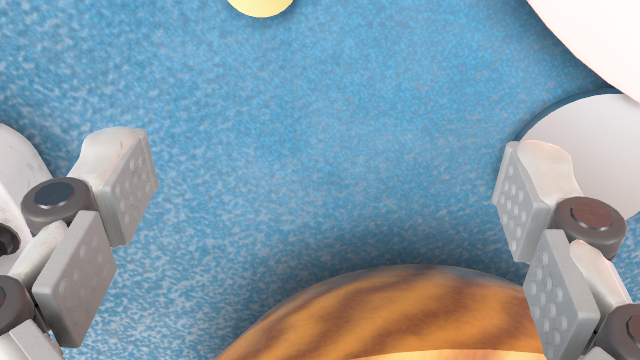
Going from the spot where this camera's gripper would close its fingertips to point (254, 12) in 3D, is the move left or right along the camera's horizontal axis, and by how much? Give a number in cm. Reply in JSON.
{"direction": "left", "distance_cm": 3.7}

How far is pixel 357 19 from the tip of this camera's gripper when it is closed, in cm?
20.2

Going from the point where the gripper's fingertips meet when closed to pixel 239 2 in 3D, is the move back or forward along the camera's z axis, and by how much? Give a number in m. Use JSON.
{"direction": "forward", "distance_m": 0.170}

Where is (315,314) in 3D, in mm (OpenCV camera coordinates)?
(-3, 81, 330)

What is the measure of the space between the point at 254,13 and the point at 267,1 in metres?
0.010

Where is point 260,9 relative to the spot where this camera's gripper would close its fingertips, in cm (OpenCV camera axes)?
(-3.4, -9.0, 17.2)

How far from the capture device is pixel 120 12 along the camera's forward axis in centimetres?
31.0

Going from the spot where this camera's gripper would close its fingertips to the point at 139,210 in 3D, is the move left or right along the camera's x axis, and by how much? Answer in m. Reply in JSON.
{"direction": "left", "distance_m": 0.042}

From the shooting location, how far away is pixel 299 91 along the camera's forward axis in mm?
337

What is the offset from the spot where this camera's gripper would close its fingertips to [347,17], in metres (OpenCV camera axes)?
(0.015, -0.088, 0.181)

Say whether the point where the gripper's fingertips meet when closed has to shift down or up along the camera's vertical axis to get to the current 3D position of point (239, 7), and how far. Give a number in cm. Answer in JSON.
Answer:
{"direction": "up", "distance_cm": 9.1}

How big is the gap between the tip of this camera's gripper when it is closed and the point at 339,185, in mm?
246

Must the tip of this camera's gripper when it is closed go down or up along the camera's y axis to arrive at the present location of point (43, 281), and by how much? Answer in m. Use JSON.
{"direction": "down", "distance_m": 0.021}

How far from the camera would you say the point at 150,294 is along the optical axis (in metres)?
0.435

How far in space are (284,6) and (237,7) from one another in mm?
26

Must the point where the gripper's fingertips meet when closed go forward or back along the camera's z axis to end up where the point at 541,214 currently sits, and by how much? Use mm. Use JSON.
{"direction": "back", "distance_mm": 23}

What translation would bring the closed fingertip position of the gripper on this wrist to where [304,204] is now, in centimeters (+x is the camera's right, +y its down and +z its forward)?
(-1.2, 2.1, 25.4)

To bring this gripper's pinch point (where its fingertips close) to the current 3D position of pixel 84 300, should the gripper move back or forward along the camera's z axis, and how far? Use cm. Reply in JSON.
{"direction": "back", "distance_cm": 2.9}

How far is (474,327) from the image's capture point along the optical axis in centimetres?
29.2
